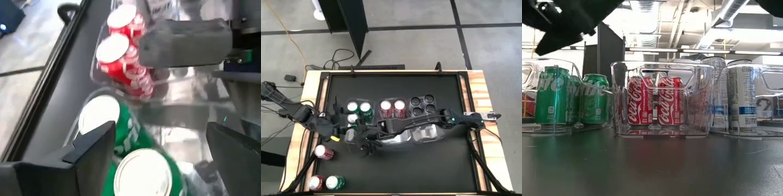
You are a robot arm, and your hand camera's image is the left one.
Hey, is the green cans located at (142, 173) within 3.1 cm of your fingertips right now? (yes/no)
No.
